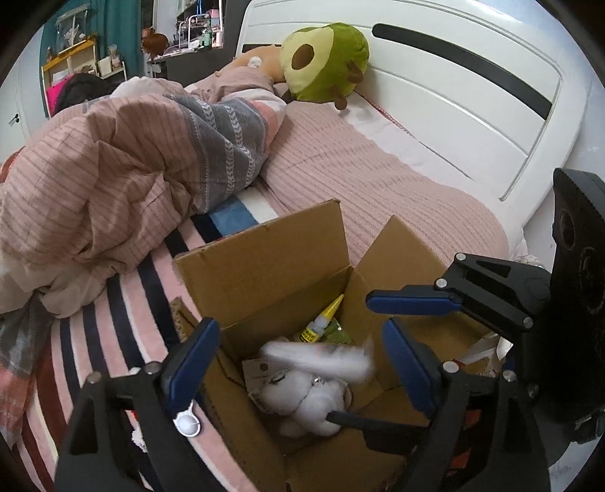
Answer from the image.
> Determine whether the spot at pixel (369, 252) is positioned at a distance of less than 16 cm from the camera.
no
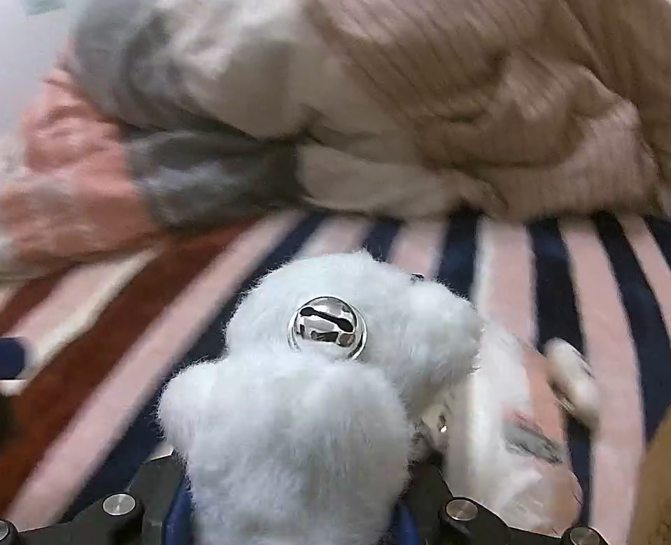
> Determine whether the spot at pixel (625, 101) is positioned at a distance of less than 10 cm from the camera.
no
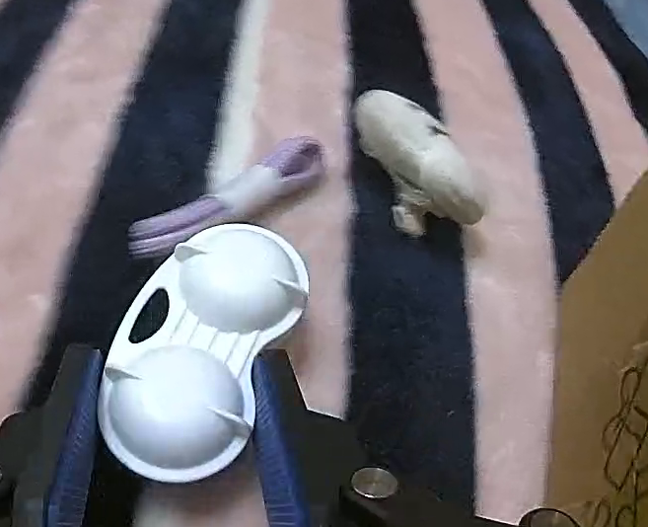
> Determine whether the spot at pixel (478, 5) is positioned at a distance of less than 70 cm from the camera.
yes
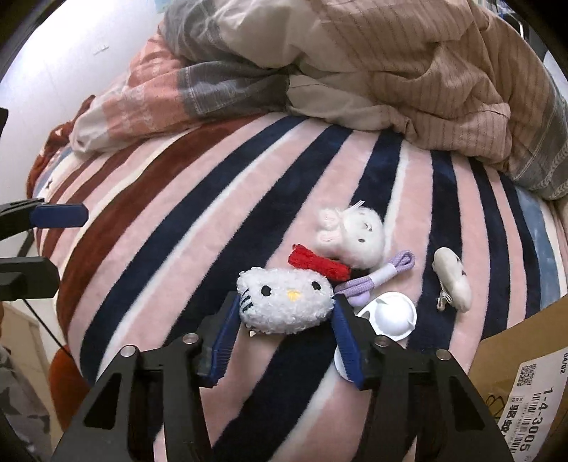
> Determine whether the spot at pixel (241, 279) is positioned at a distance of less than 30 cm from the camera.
yes
